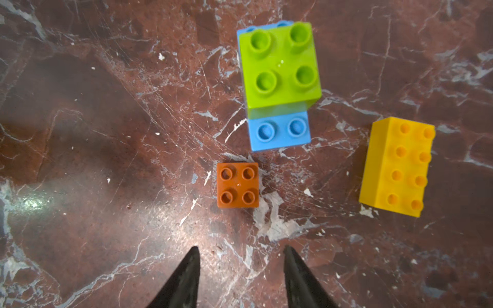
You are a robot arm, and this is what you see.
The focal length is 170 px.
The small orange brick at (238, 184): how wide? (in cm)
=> Somewhere near 3.2 cm.
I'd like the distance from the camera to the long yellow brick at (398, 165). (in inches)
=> I'd estimate 4.9 in.
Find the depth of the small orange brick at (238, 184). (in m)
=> 0.130 m or so.
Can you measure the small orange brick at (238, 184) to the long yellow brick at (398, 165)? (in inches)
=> About 4.6 in.
